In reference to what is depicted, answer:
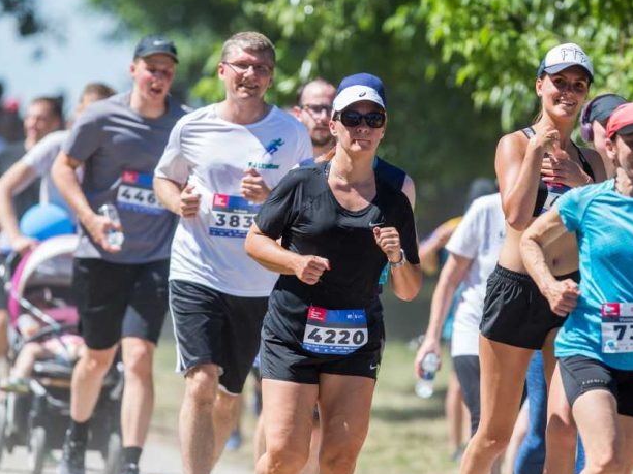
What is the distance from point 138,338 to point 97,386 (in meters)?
0.95

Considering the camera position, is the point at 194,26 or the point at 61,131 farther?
the point at 194,26

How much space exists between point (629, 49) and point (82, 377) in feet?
14.7

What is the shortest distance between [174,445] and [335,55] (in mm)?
4626

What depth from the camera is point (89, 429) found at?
850 inches

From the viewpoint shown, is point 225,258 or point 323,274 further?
point 225,258

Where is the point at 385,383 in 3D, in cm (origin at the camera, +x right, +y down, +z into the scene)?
(77, 164, 3911)

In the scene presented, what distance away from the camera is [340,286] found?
1430 cm

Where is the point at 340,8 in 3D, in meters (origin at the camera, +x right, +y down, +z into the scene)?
(0.21, -1.98, 30.31)

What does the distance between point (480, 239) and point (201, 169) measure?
240 cm

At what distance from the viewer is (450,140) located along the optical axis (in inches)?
1339

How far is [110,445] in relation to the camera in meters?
22.1

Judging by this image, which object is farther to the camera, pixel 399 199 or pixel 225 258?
pixel 225 258

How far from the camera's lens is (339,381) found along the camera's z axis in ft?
47.3

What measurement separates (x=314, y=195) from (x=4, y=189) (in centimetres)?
841

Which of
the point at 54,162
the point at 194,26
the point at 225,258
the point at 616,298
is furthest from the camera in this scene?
the point at 194,26

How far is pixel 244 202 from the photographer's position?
17.3m

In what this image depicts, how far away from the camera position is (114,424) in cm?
2185

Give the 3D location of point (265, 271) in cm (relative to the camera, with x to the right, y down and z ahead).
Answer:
(-25, 17, 1733)

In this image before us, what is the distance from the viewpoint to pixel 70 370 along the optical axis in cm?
2192

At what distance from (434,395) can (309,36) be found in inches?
325

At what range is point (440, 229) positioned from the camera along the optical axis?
21.8 metres

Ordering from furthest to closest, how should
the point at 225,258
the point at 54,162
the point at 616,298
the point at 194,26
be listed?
the point at 194,26, the point at 54,162, the point at 225,258, the point at 616,298
